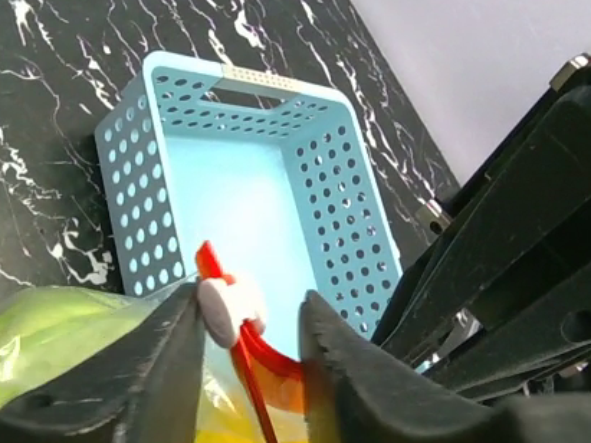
depth to pixel column 202, row 111	40.8 cm
depth to pixel column 424, row 120	78.0 cm
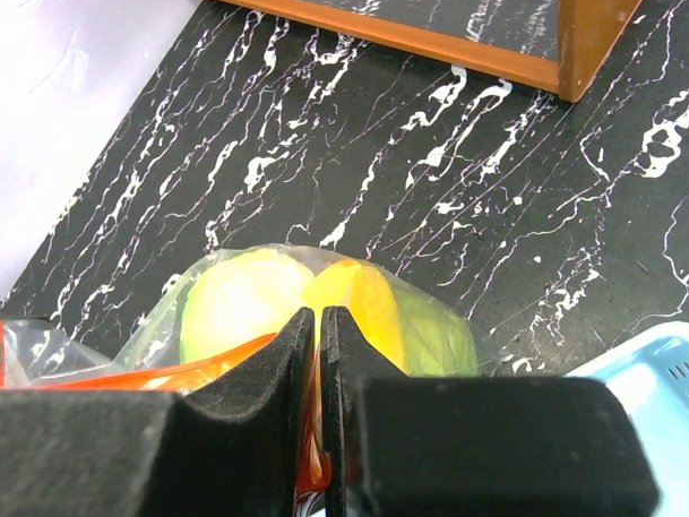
depth to pixel column 545, row 167	33.6 cm
depth to pixel column 544, row 167	33.7 cm
